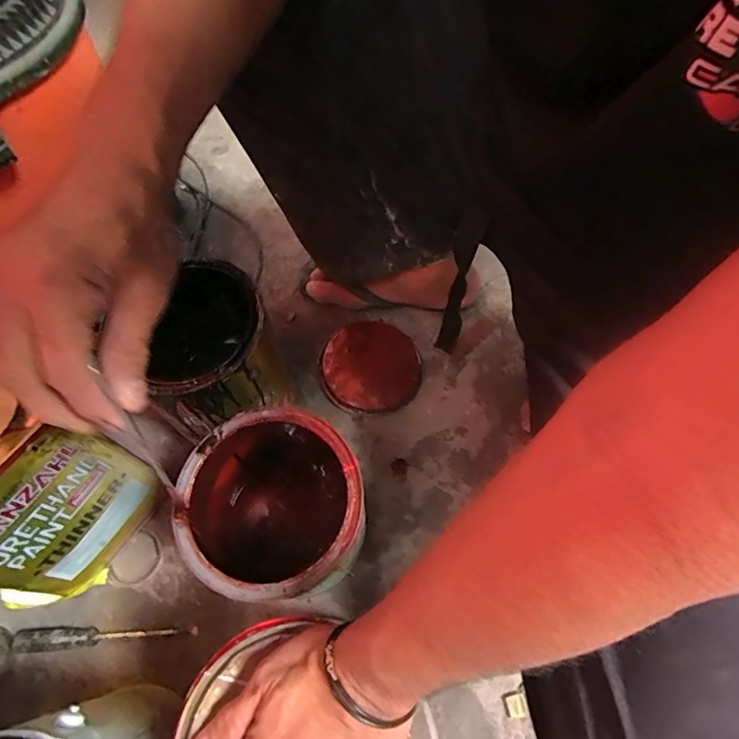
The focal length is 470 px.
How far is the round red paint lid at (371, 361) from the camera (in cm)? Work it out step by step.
Edge pixels: (319, 367), (422, 367)
Physical size ≈ 14.9 cm
Size in pixels = 422 - 319 = 103 px
Depth = focal length × physical size / size in pixels = 470 × 14.9 / 103 = 68.0 cm
